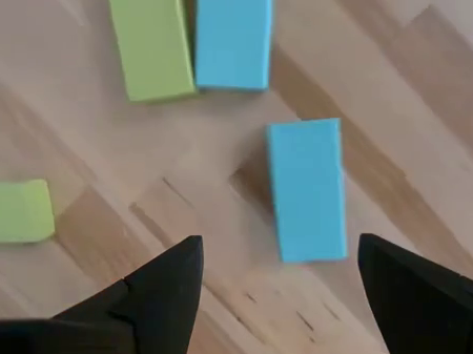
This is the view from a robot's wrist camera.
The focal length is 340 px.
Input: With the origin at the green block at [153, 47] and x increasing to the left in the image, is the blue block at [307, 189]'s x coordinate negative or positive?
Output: negative
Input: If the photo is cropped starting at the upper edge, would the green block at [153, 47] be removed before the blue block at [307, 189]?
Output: yes
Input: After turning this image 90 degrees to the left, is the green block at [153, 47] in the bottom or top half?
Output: bottom
